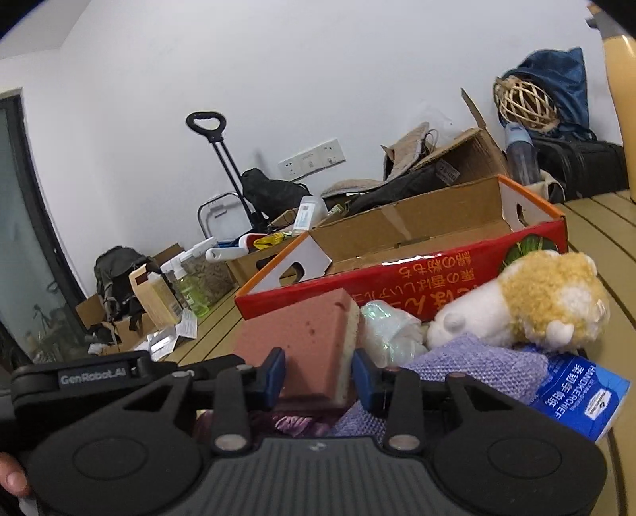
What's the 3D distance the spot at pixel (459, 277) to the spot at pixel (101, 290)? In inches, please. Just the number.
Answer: 69.3
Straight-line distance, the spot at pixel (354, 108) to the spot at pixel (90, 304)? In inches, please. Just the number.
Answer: 67.3
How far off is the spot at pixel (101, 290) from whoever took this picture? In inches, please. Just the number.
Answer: 53.1
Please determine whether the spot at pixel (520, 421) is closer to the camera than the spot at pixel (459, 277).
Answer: Yes
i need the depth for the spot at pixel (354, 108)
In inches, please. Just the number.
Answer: 34.6
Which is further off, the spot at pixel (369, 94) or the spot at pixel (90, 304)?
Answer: spot at pixel (90, 304)
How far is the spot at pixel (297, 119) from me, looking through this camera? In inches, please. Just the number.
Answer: 37.8
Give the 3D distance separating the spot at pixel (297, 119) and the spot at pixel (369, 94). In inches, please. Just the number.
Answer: 11.0
